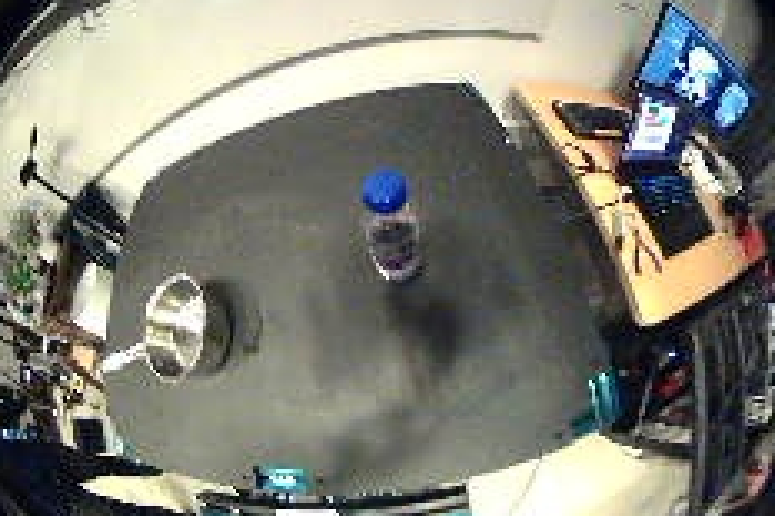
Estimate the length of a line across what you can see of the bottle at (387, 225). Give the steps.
Real size ≈ 5.6 cm
Opposite edges: (364, 228), (417, 223)
Size in pixels = √((417 − 364)² + (228 − 223)²) = 53 px
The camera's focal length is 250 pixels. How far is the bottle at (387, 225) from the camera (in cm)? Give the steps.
Distance = focal length × real size ÷ size in pixels = 250 × 5.6 ÷ 53 = 26.4 cm
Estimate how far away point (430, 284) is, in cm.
39.8
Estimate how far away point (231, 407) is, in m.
0.34
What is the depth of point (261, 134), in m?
0.62
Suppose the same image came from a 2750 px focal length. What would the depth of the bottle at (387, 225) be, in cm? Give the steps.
Distance = focal length × real size ÷ size in pixels = 2750 × 5.6 ÷ 53 = 290.6 cm
